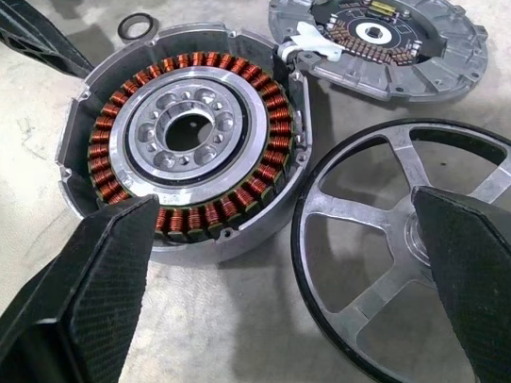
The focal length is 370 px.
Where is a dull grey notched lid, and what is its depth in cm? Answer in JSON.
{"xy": [414, 48], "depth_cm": 15.1}
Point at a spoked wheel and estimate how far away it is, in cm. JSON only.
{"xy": [343, 325], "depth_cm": 10.7}
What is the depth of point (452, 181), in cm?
13.7
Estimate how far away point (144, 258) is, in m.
0.090
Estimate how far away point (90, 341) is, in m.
0.061
